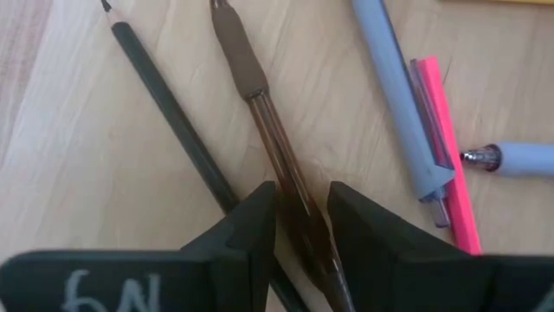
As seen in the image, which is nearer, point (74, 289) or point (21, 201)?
point (74, 289)

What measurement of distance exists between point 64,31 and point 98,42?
0.036 feet

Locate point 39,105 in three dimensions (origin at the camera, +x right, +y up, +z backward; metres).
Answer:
(-0.073, 0.016, -0.087)

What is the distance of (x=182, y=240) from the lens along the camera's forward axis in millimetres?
87

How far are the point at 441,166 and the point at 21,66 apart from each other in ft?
0.431

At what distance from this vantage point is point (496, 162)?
83 millimetres

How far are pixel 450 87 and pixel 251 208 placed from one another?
2.70 inches

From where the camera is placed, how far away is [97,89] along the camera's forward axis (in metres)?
0.086

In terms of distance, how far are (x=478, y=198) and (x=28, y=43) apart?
145 mm

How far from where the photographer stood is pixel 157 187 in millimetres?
86

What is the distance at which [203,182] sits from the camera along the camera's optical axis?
86mm

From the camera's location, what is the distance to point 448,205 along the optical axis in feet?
0.282

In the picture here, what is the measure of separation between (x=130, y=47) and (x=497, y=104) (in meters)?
0.110

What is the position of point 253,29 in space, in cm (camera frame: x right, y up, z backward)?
(-0.7, 3.8, -8.4)

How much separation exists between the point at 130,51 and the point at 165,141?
0.093 ft

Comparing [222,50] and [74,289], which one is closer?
[74,289]

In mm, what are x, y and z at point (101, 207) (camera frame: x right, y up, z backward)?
(-54, -16, -87)

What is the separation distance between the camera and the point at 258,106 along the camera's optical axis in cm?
8.3

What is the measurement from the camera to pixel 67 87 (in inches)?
3.39

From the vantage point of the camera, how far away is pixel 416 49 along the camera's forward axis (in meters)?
0.083
